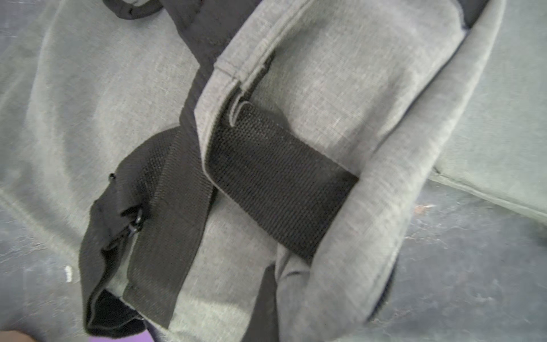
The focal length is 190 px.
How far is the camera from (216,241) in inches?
4.41

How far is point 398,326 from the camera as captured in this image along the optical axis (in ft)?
0.744

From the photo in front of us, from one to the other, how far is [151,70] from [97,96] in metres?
0.052

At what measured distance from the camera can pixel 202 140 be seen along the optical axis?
0.085m

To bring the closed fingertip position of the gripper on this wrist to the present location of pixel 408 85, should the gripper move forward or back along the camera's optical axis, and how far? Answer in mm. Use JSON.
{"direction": "back", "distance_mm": 20}

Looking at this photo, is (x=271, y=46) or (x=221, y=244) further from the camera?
(x=221, y=244)

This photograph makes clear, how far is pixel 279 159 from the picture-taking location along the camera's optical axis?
86mm

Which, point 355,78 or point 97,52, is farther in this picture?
point 97,52

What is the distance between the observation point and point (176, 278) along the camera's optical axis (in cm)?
11.6

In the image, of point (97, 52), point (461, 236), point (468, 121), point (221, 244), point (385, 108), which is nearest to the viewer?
point (385, 108)

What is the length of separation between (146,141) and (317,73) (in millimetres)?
106

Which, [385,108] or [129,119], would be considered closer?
[385,108]

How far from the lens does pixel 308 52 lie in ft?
0.284

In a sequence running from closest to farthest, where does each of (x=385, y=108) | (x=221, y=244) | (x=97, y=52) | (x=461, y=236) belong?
1. (x=385, y=108)
2. (x=221, y=244)
3. (x=97, y=52)
4. (x=461, y=236)

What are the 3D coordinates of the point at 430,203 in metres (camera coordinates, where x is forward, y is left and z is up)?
(0.232, -0.190, -0.039)

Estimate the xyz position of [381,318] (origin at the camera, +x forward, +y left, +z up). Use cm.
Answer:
(22.7, -12.8, -16.7)

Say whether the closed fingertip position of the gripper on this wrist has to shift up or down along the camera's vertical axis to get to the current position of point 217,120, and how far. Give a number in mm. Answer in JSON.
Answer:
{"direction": "up", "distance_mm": 70}

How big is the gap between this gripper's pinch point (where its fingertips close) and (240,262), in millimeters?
22

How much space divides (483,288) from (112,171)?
15.82 inches

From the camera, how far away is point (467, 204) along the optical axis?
0.763 feet

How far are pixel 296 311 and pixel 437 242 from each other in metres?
0.254

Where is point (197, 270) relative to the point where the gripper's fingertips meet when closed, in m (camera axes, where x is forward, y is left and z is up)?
(0.018, 0.045, -0.006)

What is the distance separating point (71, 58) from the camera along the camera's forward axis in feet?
0.482

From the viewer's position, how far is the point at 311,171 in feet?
0.271

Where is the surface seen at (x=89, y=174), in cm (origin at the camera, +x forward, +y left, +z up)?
(13.9, 13.4, -0.4)

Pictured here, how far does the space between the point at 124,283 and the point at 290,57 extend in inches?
6.49

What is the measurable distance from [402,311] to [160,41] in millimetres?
346
